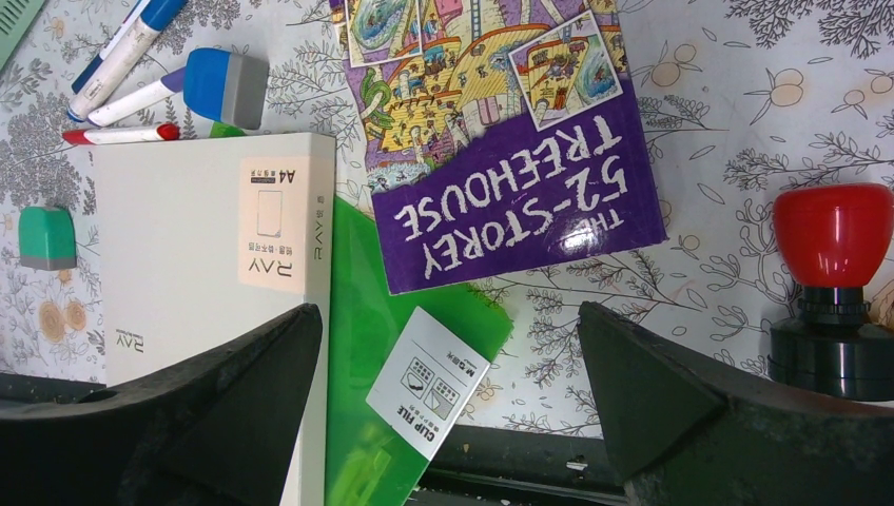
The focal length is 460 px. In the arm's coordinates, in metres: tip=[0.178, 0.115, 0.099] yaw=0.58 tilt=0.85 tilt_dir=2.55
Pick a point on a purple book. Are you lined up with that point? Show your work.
Purple book: at (496, 158)
Where the gripper would land if it went straight down: (524, 274)
Error right in the image ~ -0.007 m
Error up in the image ~ 0.057 m
Image right, in the arm's axes = (cos(yaw), sin(yaw)) = (cos(0.58), sin(0.58)) = (0.836, 0.548)
Image up, in the arm's axes = (-sin(yaw), cos(yaw)) = (-0.548, 0.836)
Move = error right * image right + error up * image up = -0.007 * (0.836, 0.548) + 0.057 * (-0.548, 0.836) = (-0.037, 0.044) m
New position = tip + move = (0.178, 0.115) + (-0.037, 0.044) = (0.141, 0.159) m
Length of the move = sqrt((-0.037)**2 + 0.044**2) = 0.057 m
Lined up (within 0.02 m)? 0.057 >= 0.02, so no
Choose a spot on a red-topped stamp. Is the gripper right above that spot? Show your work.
Red-topped stamp: at (833, 274)
Where the gripper would land if it went straight down: (524, 274)
Error right in the image ~ 0.122 m
Error up in the image ~ 0.011 m
Image right, in the arm's axes = (cos(yaw), sin(yaw)) = (cos(0.58), sin(0.58)) = (0.836, 0.548)
Image up, in the arm's axes = (-sin(yaw), cos(yaw)) = (-0.548, 0.836)
Move = error right * image right + error up * image up = 0.122 * (0.836, 0.548) + 0.011 * (-0.548, 0.836) = (0.096, 0.076) m
New position = tip + move = (0.178, 0.115) + (0.096, 0.076) = (0.274, 0.191) m
Length of the move = sqrt(0.096**2 + 0.076**2) = 0.122 m
Lined up (within 0.02 m)? 0.122 >= 0.02, so no
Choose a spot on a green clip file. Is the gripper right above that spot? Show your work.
Green clip file: at (386, 345)
Where the gripper would land if it went straight down: (524, 274)
Error right in the image ~ -0.081 m
Error up in the image ~ -0.046 m
Image right, in the arm's axes = (cos(yaw), sin(yaw)) = (cos(0.58), sin(0.58)) = (0.836, 0.548)
Image up, in the arm's axes = (-sin(yaw), cos(yaw)) = (-0.548, 0.836)
Move = error right * image right + error up * image up = -0.081 * (0.836, 0.548) + (-0.046) * (-0.548, 0.836) = (-0.043, -0.083) m
New position = tip + move = (0.178, 0.115) + (-0.043, -0.083) = (0.135, 0.032) m
Length of the move = sqrt((-0.043)**2 + (-0.083)**2) = 0.093 m
Lined up (within 0.02 m)? 0.093 >= 0.02, so no
